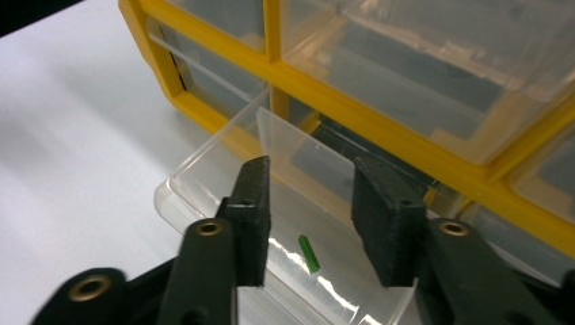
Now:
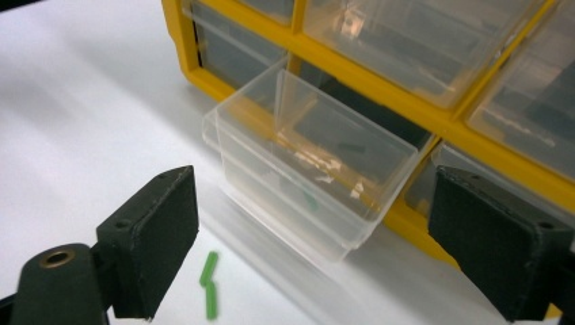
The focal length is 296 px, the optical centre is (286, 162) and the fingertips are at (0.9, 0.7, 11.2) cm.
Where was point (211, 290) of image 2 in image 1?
out of view
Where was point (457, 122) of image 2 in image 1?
[498, 185]
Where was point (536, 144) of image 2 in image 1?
out of view
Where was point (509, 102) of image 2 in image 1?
out of view
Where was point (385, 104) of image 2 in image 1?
[392, 153]
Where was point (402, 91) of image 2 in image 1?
[414, 137]
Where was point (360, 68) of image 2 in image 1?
[357, 103]
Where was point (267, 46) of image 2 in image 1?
[245, 75]
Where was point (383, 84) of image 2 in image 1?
[388, 126]
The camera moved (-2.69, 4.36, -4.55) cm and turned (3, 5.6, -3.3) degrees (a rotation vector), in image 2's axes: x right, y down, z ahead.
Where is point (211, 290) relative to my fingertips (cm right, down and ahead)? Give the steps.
In image 1: out of view, so can't triangulate
Depth: about 21.6 cm
Right of the camera: about -5.5 cm
Down from the camera: about 9.5 cm
From the fingertips = (right, down, depth) - fingertips = (-5.5, 9.5, 21.6) - (0.9, 0.7, 11.2) = (-6.4, 8.8, 10.4) cm
If I closed now, would that point be between the fingertips? no
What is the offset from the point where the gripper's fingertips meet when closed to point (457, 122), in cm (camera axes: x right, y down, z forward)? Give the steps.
In image 1: (498, 185)
Lens distortion: small
Corrected for the turn = (498, 185) rotated by (-3, -5.6, 3.3) degrees = (456, 210)
Shift in y = 210 - 122 = 88 px
Pixels from centre = 210 - 162 = 48 px
Depth = (focal length * move down - pixels from centre * move ahead) / shift = (296 * 4.36 - 48 * (-4.55)) / 88 = (1290.56 - (-218.4)) / 88 = 1508.96 / 88 = 17.1 cm
Right of the camera = (x - centre x) * depth / focal length = (457 - 286) * 17.1 / 296 = 9.9 cm
Down from the camera = (y - centre y) * depth / focal length = (122 - 162) * 17.1 / 296 = -2.3 cm
From the fingertips = (right, down, depth) - fingertips = (9.9, -2.3, 17.1) - (0.9, 0.7, 11.2) = (9.0, -3.0, 5.9) cm
If I closed now, would that point be between the fingertips? no
